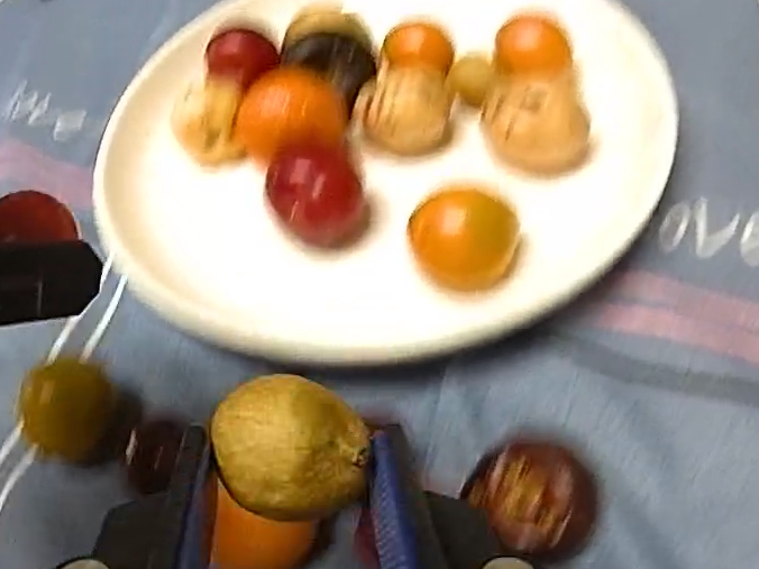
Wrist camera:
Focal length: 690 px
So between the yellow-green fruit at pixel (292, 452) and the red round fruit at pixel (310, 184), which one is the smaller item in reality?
yellow-green fruit
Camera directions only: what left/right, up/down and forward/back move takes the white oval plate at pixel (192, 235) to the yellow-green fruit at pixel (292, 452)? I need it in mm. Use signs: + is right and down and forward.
[+45, +45, -192]
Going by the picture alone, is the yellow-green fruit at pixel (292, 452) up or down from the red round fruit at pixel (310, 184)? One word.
down
